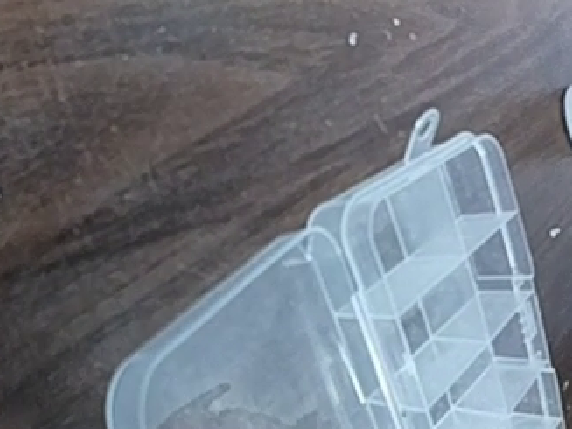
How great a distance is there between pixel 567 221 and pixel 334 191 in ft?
0.454

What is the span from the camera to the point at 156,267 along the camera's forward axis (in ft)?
0.364

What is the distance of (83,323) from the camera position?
10.0 cm

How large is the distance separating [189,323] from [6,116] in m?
0.052

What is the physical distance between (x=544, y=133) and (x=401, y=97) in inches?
3.69

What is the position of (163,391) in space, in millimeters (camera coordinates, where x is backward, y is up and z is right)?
(-110, -34, -24)

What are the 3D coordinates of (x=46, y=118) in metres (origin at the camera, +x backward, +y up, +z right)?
(-0.099, 0.018, -0.043)

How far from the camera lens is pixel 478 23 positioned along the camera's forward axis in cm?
19.8

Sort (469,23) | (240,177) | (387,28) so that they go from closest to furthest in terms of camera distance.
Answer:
(240,177)
(387,28)
(469,23)

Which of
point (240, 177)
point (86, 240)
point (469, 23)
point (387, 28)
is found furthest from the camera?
point (469, 23)

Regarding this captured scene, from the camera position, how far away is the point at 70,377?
0.097 meters

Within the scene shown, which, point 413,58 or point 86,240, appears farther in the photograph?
point 413,58

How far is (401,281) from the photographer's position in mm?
151

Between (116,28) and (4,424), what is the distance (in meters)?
0.077

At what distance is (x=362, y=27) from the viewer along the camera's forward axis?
0.156 meters

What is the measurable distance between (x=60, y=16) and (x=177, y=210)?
45 millimetres

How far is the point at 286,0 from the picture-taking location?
0.139 metres

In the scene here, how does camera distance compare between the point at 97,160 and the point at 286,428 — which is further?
the point at 286,428

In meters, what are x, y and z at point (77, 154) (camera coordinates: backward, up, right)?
(-0.103, 0.011, -0.038)

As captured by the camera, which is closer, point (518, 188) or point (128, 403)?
point (128, 403)

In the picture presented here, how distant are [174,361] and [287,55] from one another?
0.075 meters

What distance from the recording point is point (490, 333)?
0.556 feet

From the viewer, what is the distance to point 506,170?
0.182 meters
